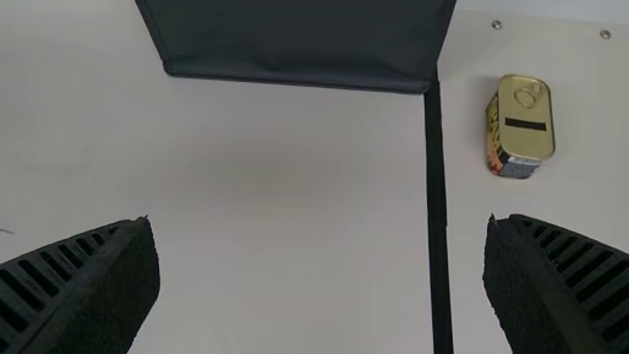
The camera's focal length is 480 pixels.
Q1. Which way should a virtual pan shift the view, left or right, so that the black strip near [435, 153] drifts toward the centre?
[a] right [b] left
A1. [a]

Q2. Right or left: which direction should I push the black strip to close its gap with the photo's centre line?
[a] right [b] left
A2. [b]

